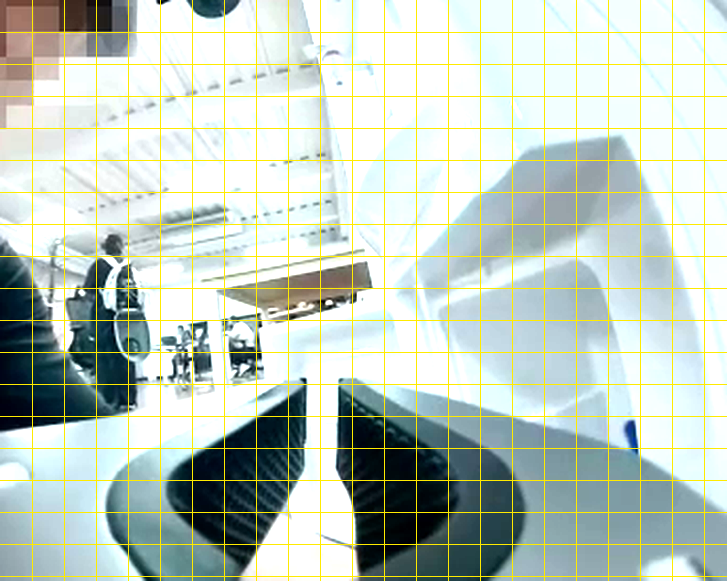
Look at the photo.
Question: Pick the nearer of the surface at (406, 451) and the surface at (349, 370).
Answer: The surface at (406, 451).

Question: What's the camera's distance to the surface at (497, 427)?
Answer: 8.1 cm.

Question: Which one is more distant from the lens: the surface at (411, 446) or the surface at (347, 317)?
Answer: The surface at (347, 317).

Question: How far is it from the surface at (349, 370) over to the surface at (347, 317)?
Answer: 9.6 cm.

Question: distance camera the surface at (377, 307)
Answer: 40.4 cm.

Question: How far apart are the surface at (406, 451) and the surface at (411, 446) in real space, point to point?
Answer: 0.2 cm.

